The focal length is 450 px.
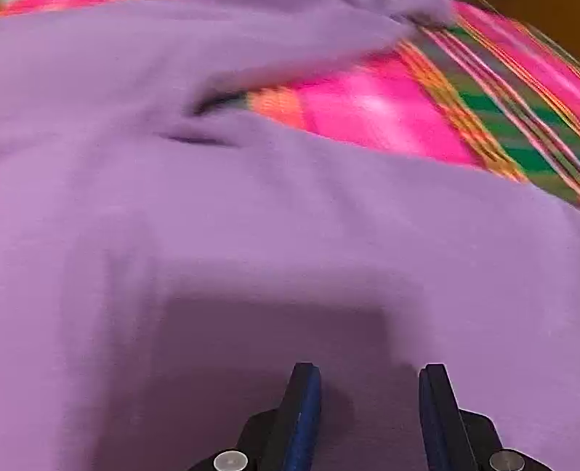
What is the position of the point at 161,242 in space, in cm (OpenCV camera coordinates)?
(-4.8, 0.2, 16.4)

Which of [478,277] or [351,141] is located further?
[351,141]

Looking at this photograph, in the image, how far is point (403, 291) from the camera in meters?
0.154

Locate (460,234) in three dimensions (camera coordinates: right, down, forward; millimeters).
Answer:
(73, -1, 184)

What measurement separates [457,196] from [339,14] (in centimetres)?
21.1

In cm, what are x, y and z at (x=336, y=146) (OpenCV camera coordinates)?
(2.2, -4.4, 21.7)

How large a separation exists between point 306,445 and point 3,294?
0.411 feet

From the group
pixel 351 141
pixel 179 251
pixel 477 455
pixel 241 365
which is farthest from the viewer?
pixel 351 141

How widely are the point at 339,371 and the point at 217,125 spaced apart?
137 mm

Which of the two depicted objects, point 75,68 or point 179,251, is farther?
point 75,68

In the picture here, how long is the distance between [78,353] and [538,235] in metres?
0.199

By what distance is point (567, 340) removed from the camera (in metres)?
0.145

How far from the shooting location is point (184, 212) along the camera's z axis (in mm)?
178

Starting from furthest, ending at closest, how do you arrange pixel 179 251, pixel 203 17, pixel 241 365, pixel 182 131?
pixel 203 17, pixel 182 131, pixel 179 251, pixel 241 365

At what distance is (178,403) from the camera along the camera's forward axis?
0.118 m

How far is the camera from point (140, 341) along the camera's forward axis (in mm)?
134

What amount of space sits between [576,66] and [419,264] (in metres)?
0.535

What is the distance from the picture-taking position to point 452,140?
269mm

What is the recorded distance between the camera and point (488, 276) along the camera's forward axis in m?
0.166

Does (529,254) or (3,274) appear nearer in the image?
(3,274)

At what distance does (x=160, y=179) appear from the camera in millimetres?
191

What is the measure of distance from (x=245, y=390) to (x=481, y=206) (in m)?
0.142

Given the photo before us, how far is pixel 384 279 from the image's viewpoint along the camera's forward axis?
157 millimetres
